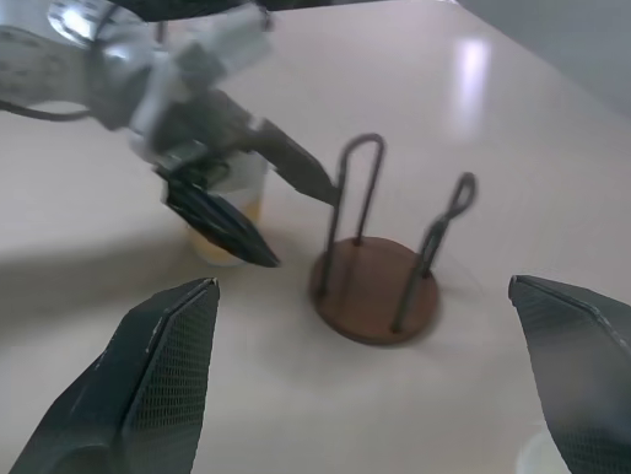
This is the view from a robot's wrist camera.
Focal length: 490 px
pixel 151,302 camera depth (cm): 8.5
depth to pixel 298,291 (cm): 37.7
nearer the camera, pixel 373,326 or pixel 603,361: pixel 603,361
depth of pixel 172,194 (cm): 28.9
